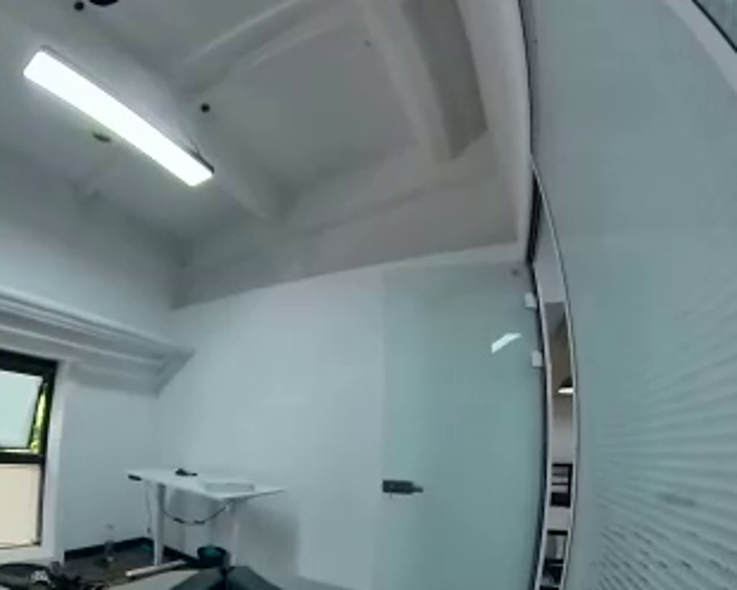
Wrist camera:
Which sits in front relative to the camera, pixel (336, 127) or pixel (234, 201)?
pixel (336, 127)
Which one is less deep in the scene, pixel (89, 398) or pixel (136, 274)?
pixel (89, 398)
Distance of pixel (79, 429) from the lens?
2.29 m
whether pixel (24, 574) is farther from the viewer than pixel (139, 441)
Return a boolean.
false
